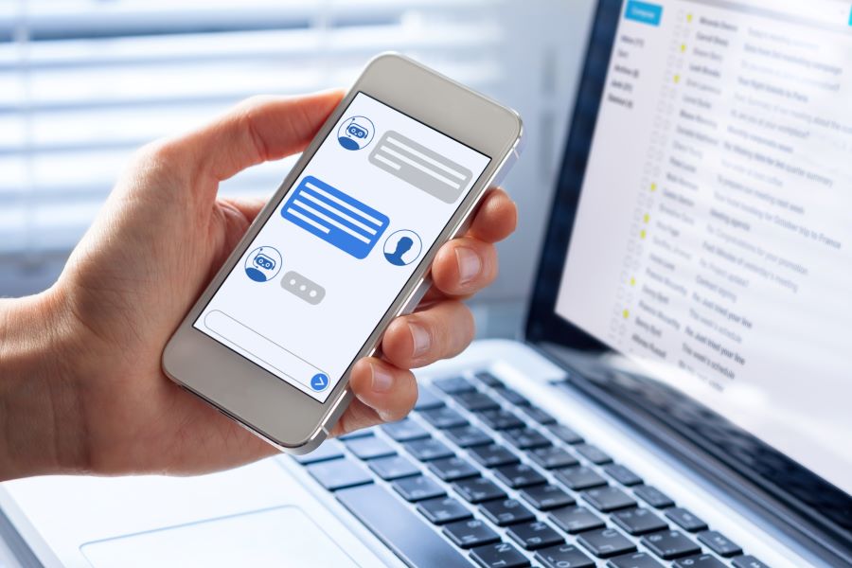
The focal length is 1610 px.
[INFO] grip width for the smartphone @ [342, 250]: 0.05 meters
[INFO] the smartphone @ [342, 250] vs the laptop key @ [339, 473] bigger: the smartphone
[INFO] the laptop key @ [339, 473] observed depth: 0.50 meters
